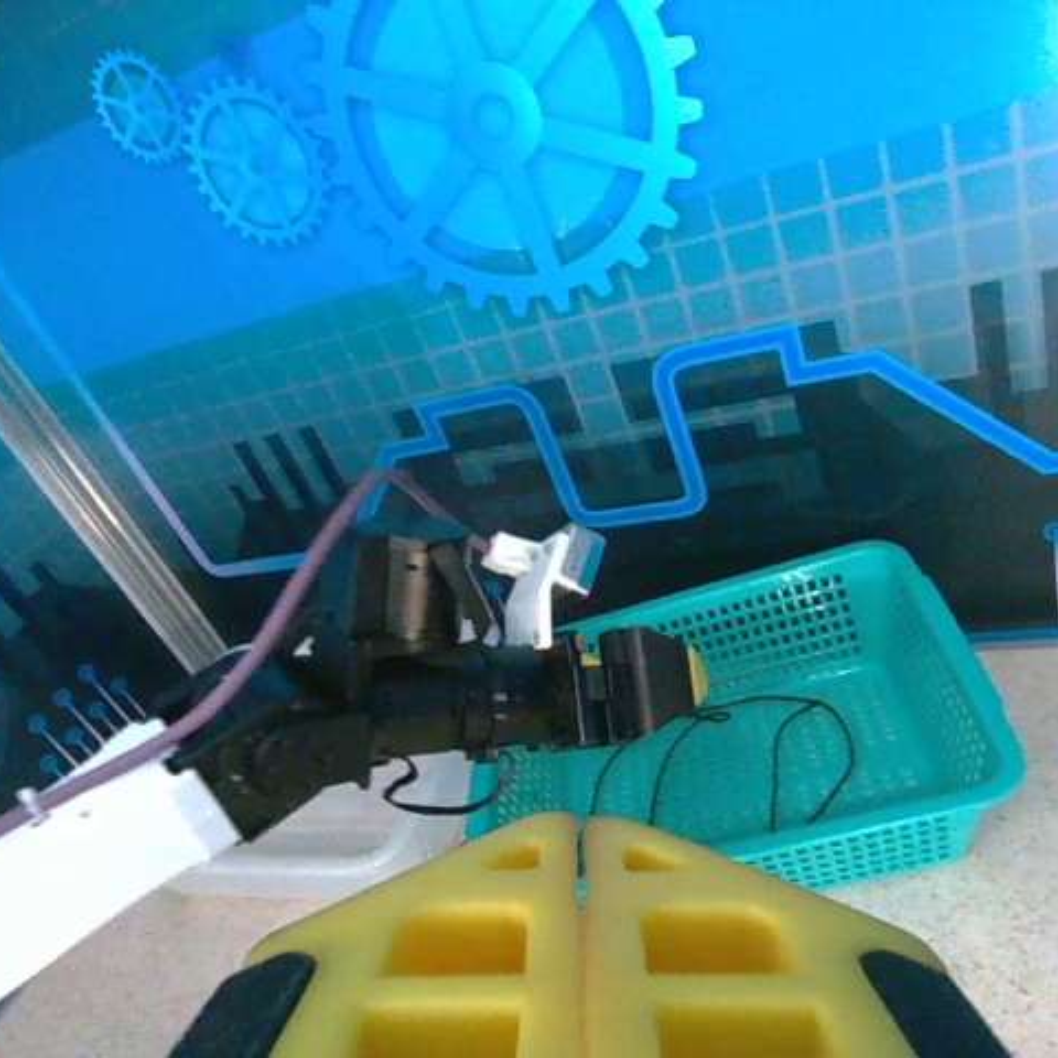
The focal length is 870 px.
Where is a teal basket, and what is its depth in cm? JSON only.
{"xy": [845, 627], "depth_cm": 71.2}
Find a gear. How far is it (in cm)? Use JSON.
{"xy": [508, 177], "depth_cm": 61.8}
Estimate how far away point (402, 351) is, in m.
0.73
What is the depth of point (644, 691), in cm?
46.7
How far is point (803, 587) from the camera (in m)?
0.70
